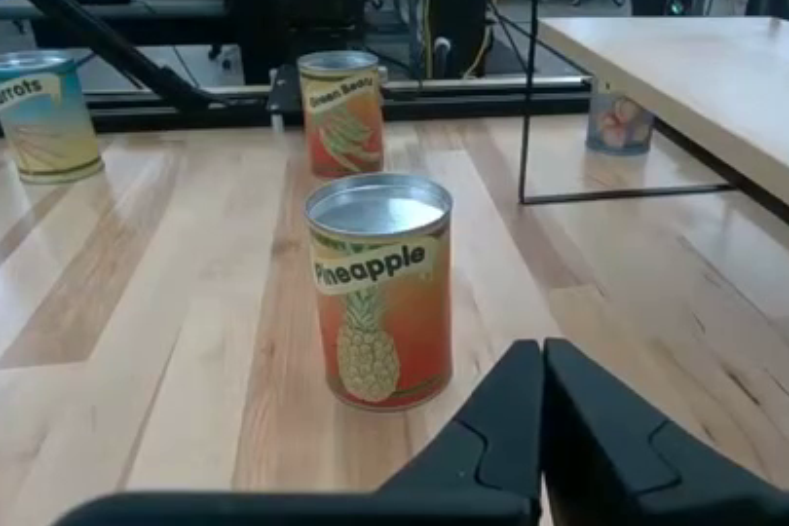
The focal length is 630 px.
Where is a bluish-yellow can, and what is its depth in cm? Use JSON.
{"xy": [32, 78], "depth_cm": 52.1}
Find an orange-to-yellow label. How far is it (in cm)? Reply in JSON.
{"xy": [343, 121], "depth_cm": 54.3}
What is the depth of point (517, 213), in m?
0.53
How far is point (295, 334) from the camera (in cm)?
37.4
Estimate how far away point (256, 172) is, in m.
0.60
